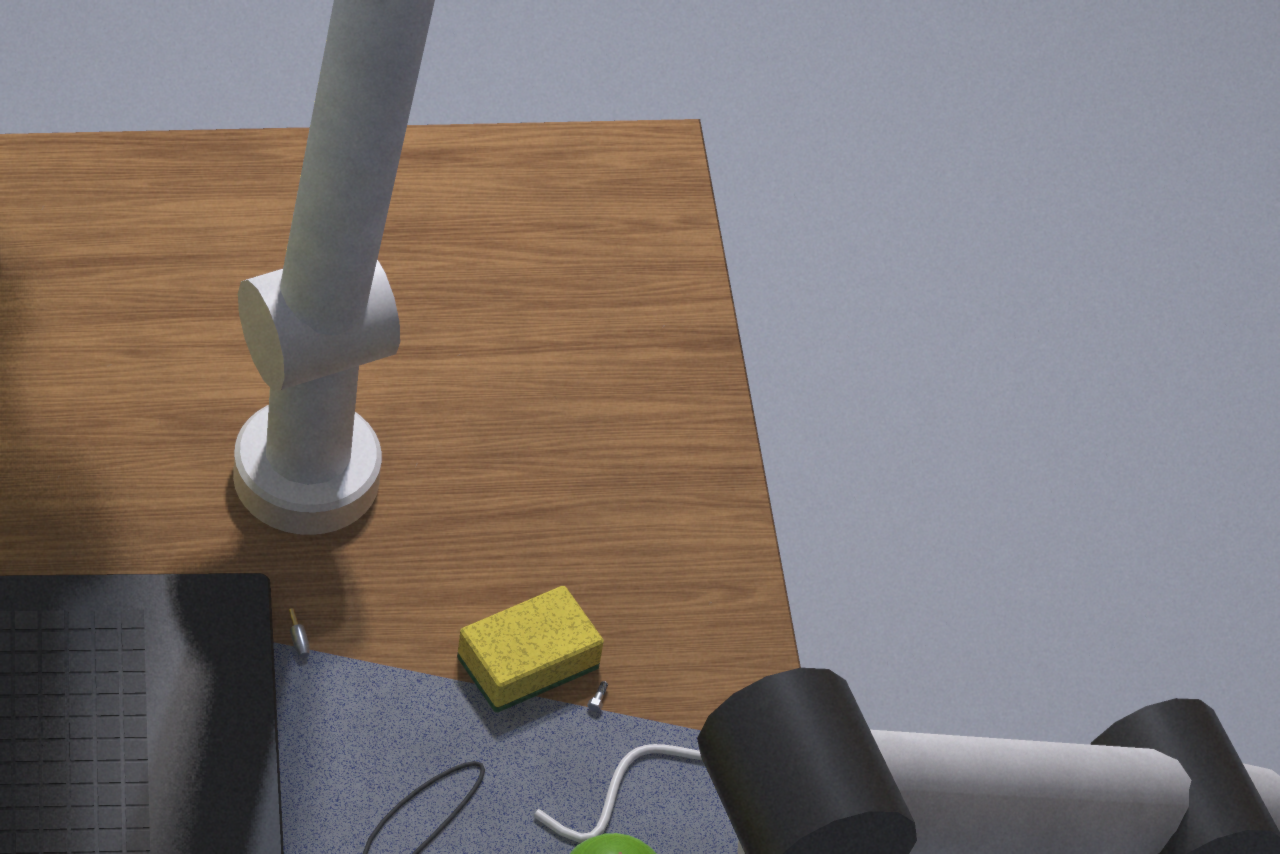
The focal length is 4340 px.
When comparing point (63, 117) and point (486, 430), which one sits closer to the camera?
point (486, 430)

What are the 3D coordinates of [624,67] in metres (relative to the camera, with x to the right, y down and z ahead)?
(-0.016, -0.362, 4.378)

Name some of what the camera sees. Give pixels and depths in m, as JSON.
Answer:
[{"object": "sponge", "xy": [530, 648], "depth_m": 3.119}, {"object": "bolt", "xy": [598, 697], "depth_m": 3.132}]

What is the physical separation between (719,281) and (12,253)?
1.801 ft

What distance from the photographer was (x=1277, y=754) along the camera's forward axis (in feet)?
12.891

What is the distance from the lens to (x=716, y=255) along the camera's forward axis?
11.222 ft

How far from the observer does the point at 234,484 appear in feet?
10.568

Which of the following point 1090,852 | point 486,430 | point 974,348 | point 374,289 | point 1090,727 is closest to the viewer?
point 1090,852

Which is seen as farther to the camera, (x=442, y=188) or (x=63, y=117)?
(x=63, y=117)

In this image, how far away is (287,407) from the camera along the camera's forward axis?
313.0 cm

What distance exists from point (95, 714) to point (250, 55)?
1.387 m

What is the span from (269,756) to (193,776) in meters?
0.056

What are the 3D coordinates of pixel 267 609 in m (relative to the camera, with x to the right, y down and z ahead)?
(-0.270, 0.132, 3.144)

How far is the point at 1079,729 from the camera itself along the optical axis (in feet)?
12.870

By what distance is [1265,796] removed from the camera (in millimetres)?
2796

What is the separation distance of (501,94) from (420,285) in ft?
3.261

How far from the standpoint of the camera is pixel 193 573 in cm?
315.9

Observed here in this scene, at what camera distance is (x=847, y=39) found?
4.436 m
